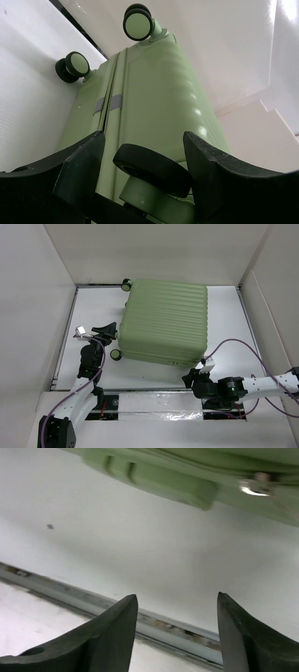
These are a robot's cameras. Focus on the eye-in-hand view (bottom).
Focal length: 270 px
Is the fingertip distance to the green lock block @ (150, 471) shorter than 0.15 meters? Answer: Yes
